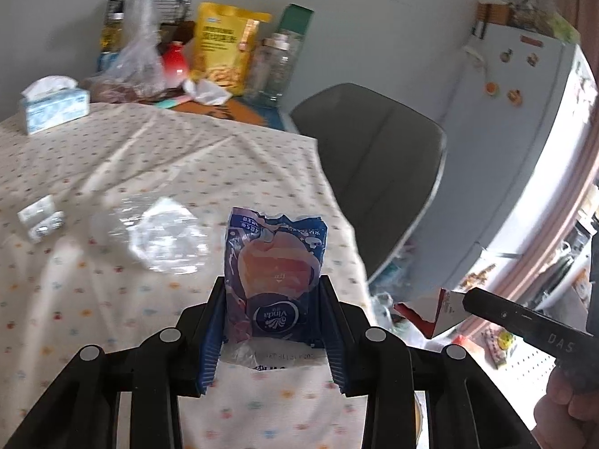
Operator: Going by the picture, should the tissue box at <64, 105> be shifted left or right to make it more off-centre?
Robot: Left
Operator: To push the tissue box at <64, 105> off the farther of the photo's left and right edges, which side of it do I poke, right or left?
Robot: Left
